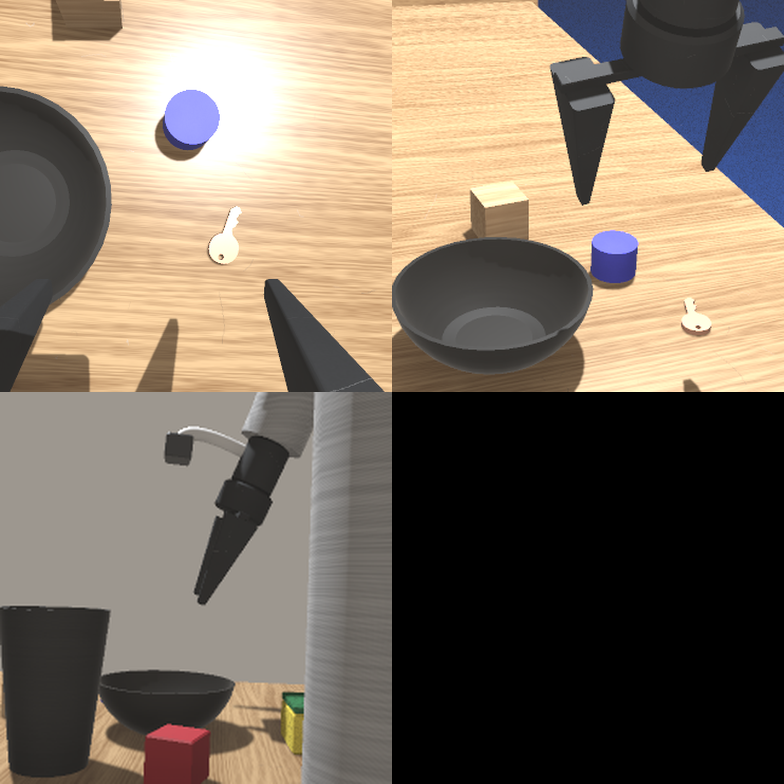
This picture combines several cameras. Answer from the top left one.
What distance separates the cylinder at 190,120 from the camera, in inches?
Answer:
About 9.5 in
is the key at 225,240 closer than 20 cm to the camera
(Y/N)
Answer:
N
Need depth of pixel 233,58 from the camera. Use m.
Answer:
About 0.271 m
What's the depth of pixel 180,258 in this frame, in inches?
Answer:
About 10.3 in
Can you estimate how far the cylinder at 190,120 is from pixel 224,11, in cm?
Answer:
About 9.3 cm
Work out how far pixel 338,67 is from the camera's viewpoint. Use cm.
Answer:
About 28.2 cm
